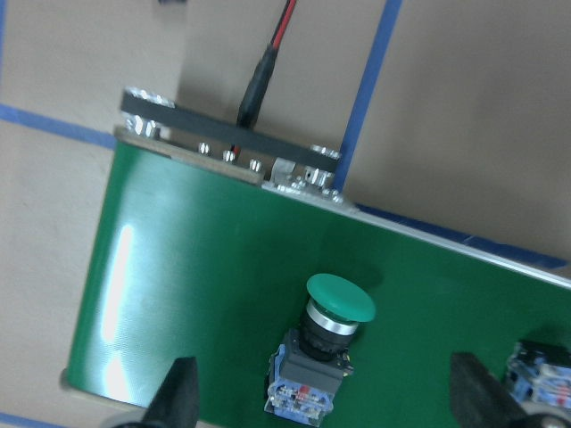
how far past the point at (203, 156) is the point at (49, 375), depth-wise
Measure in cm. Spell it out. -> Eleven centimetres
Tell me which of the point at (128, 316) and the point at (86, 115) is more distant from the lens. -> The point at (86, 115)
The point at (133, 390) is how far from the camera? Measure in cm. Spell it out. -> Twenty-four centimetres
